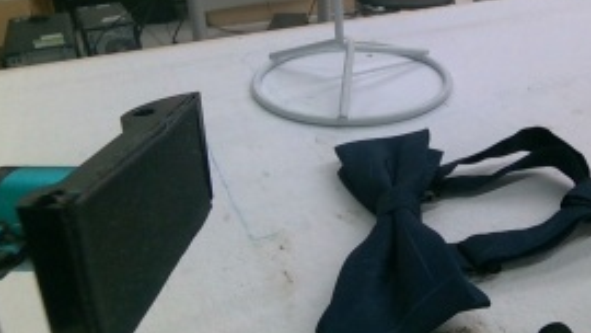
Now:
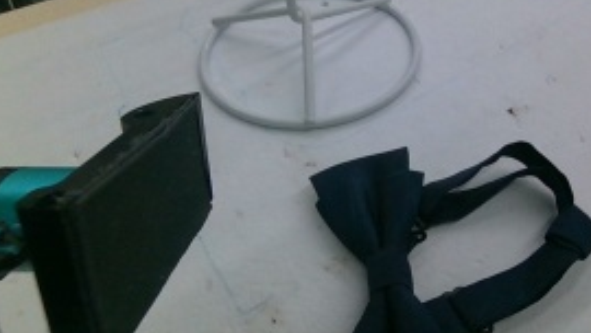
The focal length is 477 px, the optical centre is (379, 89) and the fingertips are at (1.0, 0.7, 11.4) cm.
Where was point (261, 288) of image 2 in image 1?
[274, 224]
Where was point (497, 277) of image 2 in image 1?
[509, 231]
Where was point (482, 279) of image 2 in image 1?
[493, 232]
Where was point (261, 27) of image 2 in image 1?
[311, 65]
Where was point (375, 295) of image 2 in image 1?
[382, 218]
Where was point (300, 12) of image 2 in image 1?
[346, 40]
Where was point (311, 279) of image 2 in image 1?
[324, 222]
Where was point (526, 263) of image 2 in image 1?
[539, 225]
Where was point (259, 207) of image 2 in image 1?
[284, 171]
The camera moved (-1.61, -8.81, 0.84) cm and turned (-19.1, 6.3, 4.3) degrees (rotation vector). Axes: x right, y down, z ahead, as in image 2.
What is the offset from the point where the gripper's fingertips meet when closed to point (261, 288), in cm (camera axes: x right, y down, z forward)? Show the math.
Match in image 1: (274, 224)
Lens distortion: small
Without the rotation = (274, 224) rotated by (19.1, -6.3, -4.3) degrees = (227, 72)
Shift in y = 72 - 288 = -216 px
Pixels from centre = 72 - 89 = -17 px
Depth = (focal length × move down - pixels from centre × move ahead) / shift = (477 × (-8.81) - (-17) × 0.84) / (-216) = (-4202.37 - (-14.28)) / (-216) = -4188.09 / (-216) = 19.4 cm
Right of the camera = (x - centre x) × depth / focal length = (261 - 379) × 19.4 / 477 = -4.8 cm
Down from the camera = (y - centre y) × depth / focal length = (288 - 89) × 19.4 / 477 = 8.1 cm
Offset = (right, down, depth) - fingertips = (-4.8, 8.1, 19.4) - (1.0, 0.7, 11.4) = (-5.8, 7.4, 8.0) cm
Would closing now pinch that exact spot? no
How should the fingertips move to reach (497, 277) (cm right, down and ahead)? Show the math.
Match in image 1: (509, 231)
Lens distortion: small
Without the rotation = (509, 231) rotated by (19.1, -6.3, -4.3) degrees = (454, 59)
Shift in y = 59 - 277 = -218 px
Pixels from centre = 59 - 89 = -30 px
Depth = (focal length × move down - pixels from centre × move ahead) / shift = (477 × (-8.81) - (-30) × 0.84) / (-218) = (-4202.37 - (-25.2)) / (-218) = -4177.17 / (-218) = 19.2 cm
Right of the camera = (x - centre x) × depth / focal length = (497 - 379) × 19.2 / 477 = 4.7 cm
Down from the camera = (y - centre y) × depth / focal length = (277 - 89) × 19.2 / 477 = 7.6 cm
Offset = (right, down, depth) - fingertips = (4.7, 7.6, 19.2) - (1.0, 0.7, 11.4) = (3.7, 6.9, 7.8) cm
Would closing now pinch that exact spot? no
